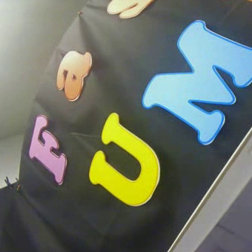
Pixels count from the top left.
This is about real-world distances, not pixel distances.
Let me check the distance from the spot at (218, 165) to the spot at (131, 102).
about 0.387 m
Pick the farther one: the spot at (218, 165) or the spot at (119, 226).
the spot at (119, 226)
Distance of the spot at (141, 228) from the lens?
about 0.834 m
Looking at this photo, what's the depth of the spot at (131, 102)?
about 0.841 m
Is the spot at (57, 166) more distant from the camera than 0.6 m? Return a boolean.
true
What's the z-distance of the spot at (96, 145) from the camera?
about 0.957 m
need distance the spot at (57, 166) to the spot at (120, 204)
about 0.428 m
